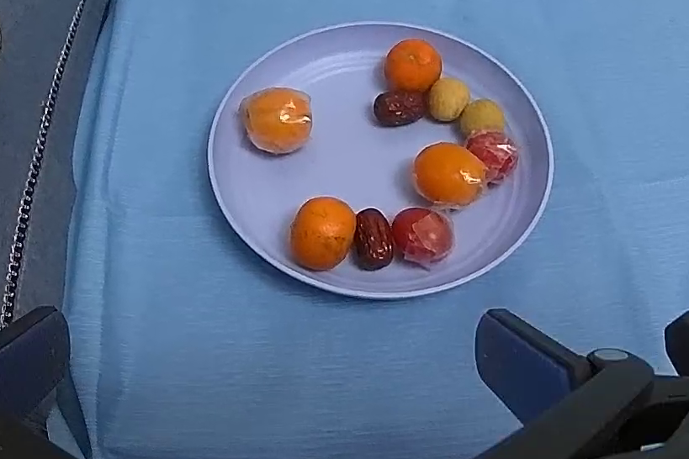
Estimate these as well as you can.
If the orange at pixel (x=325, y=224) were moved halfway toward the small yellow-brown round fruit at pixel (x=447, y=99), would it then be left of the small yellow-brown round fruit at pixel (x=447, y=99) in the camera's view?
yes
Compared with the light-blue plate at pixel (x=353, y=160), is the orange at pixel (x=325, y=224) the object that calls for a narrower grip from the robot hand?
yes
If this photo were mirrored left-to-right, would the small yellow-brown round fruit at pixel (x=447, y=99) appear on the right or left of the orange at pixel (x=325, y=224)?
left
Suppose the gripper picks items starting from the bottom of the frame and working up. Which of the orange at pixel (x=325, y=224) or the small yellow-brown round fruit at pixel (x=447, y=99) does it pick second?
the small yellow-brown round fruit
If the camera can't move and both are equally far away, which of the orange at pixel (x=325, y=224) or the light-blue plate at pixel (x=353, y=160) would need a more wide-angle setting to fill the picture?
the light-blue plate
